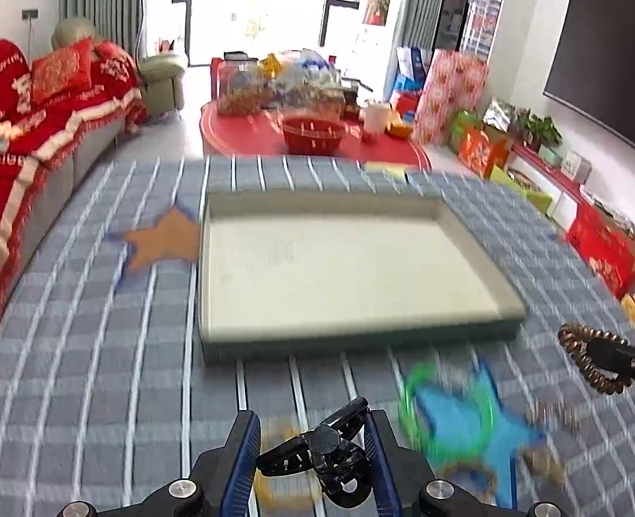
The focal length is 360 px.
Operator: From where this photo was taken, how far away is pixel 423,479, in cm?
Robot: It's about 7.0 centimeters away.
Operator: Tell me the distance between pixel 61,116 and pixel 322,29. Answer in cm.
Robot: About 395.1 centimeters, straight-line.
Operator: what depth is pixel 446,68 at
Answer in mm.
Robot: Its depth is about 2300 millimeters.
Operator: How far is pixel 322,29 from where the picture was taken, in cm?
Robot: About 411.2 centimeters from the camera.
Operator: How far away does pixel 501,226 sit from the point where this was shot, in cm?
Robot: Estimated at 49.7 centimeters.
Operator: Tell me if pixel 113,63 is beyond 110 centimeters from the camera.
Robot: Yes.
